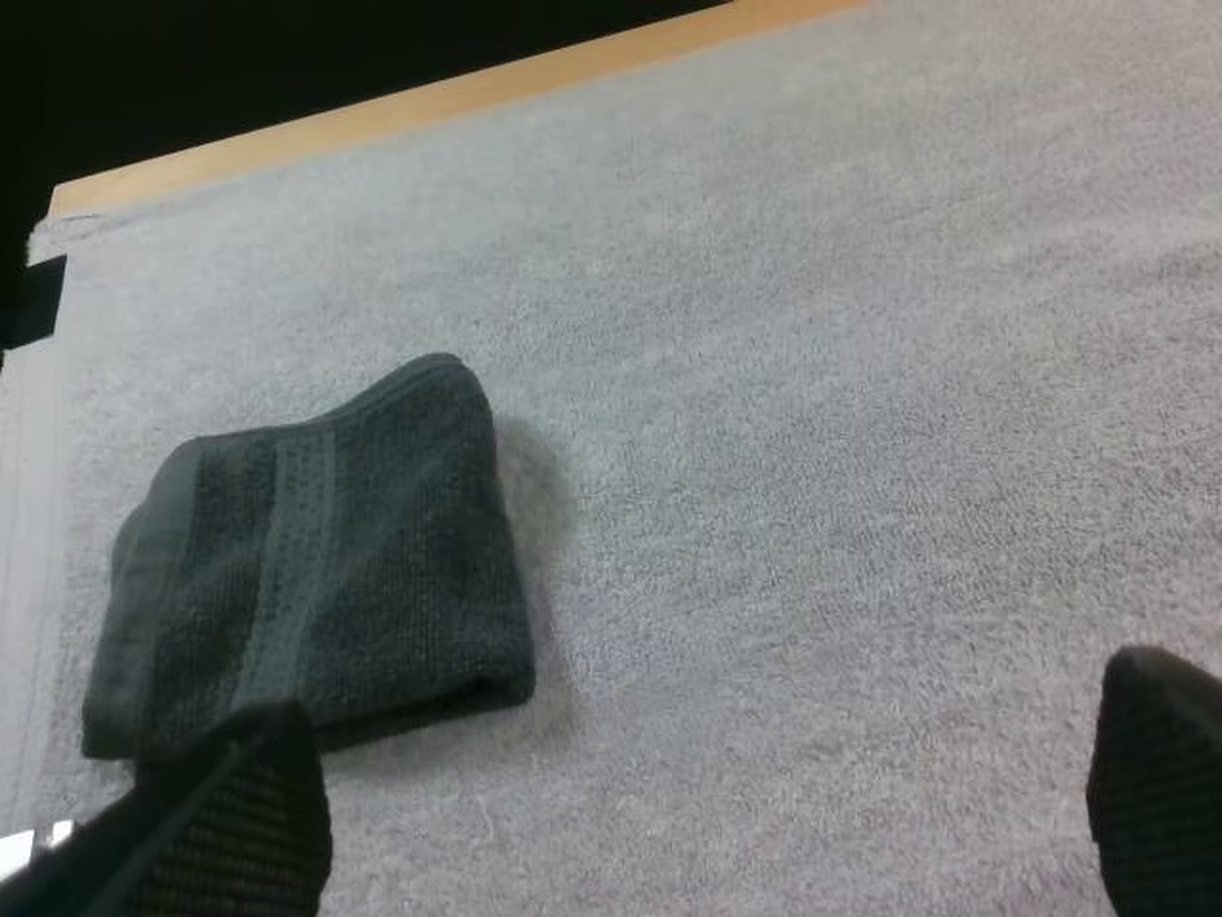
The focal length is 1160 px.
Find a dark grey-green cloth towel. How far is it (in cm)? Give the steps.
Pixel: (325, 564)
Edge pixels: (110, 599), (509, 528)
Size in the image = √((509 − 110)² + (599 − 528)²) = 405 px
Physical size ≈ 13.4 cm
Distance from the camera = focal length × physical size ÷ size in the image = 1160 × 13.4 ÷ 405 = 38.4 cm
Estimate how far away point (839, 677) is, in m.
0.347
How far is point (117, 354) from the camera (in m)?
0.557
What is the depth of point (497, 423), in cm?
46.3
